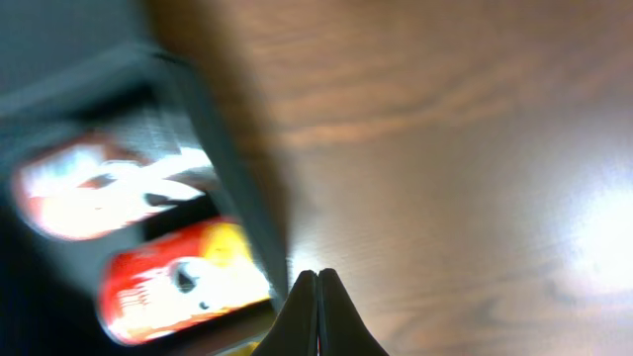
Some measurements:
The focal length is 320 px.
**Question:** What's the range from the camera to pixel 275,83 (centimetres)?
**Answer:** 24.4

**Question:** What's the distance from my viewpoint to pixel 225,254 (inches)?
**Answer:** 8.0

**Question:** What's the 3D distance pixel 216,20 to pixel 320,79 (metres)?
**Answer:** 0.086

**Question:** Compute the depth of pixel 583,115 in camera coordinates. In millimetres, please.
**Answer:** 277

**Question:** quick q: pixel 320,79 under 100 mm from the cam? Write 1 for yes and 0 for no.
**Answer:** 0

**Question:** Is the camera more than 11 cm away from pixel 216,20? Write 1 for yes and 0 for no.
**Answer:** 1

